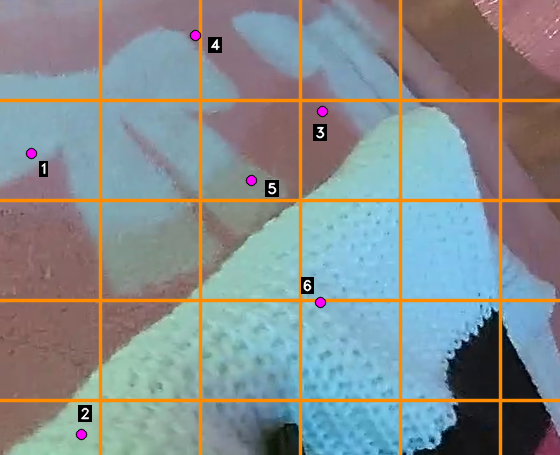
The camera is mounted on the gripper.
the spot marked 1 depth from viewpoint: 5.3 in.
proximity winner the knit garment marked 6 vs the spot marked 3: The knit garment marked 6.
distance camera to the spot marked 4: 8.1 in.
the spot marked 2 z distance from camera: 3.4 in.
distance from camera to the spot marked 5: 7.2 in.
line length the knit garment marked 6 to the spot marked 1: 3.4 in.
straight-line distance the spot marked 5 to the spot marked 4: 2.8 in.
